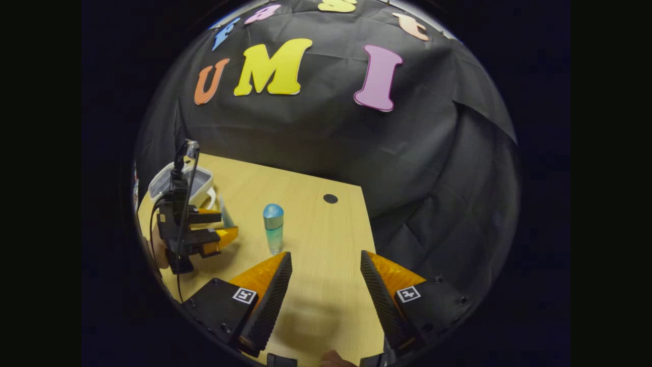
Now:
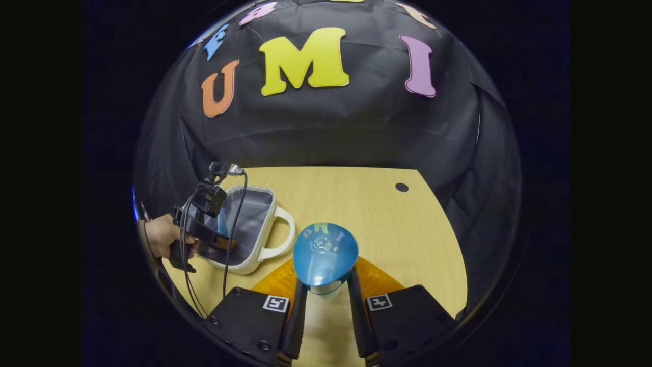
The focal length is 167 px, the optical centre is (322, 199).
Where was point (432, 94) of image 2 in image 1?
[388, 108]
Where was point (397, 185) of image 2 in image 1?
[326, 196]
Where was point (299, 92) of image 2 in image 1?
[259, 96]
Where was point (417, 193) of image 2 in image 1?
[345, 207]
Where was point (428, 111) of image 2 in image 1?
[382, 127]
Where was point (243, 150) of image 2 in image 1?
[211, 139]
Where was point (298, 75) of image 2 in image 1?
[261, 81]
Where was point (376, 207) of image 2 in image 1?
[288, 209]
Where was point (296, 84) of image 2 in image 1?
[258, 89]
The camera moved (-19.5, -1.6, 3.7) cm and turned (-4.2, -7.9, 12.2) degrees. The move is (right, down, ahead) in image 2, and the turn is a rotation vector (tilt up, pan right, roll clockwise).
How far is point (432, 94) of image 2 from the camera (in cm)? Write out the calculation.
Same point in image 1: (388, 108)
Lens distortion: too large to triangulate
Depth ≈ 42.0 cm
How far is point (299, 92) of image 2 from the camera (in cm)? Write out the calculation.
Same point in image 1: (259, 96)
Lens distortion: too large to triangulate
Depth ≈ 50.6 cm
